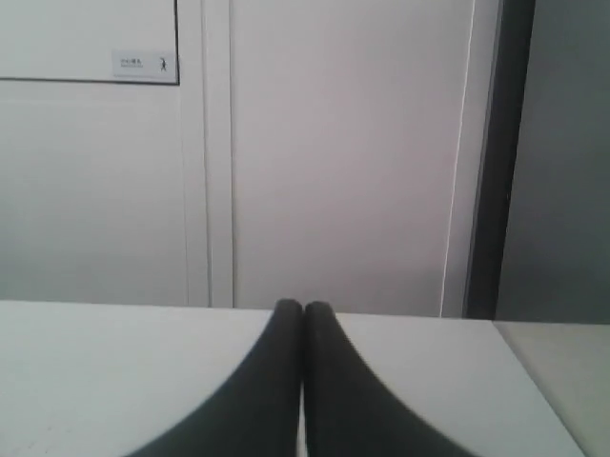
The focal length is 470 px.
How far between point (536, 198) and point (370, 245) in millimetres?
336

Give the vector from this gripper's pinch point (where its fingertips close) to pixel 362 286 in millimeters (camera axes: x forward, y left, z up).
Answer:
(918, -128, -137)

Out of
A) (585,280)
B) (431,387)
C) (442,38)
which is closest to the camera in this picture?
(431,387)

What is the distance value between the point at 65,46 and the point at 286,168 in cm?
54.3

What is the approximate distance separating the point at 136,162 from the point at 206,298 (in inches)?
13.63

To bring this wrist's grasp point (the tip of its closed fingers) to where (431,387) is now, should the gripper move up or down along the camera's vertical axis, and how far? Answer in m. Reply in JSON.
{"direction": "down", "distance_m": 0.185}

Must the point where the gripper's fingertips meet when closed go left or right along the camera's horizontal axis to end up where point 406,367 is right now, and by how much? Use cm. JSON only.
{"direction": "right", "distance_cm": 13.2}

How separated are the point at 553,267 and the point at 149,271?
85.2cm

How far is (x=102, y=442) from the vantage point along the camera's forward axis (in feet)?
1.62

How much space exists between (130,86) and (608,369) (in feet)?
3.24

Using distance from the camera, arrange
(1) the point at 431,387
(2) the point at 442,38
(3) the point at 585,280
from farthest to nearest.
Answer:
(2) the point at 442,38 → (3) the point at 585,280 → (1) the point at 431,387

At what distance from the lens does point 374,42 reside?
951 millimetres

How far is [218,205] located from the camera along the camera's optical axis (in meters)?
1.04

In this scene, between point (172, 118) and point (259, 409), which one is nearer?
point (259, 409)

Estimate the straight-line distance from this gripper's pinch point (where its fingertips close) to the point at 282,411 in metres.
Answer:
0.05

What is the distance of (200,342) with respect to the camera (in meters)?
0.68

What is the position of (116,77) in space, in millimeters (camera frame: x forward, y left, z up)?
(1018, 403, 283)

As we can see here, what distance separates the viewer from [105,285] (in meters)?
1.11

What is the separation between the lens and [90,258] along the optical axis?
110.4 cm

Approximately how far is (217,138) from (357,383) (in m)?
0.98

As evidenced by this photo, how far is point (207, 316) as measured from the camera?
755mm

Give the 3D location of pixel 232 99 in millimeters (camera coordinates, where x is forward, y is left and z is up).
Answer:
(997, 153, 232)

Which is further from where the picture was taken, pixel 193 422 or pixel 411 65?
pixel 411 65

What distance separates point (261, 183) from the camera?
1.02 metres

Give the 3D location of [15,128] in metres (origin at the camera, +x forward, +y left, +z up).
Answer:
(1.063, 0.646, 0.182)

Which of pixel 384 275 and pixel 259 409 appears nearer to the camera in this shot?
pixel 259 409

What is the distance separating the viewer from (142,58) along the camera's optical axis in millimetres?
1005
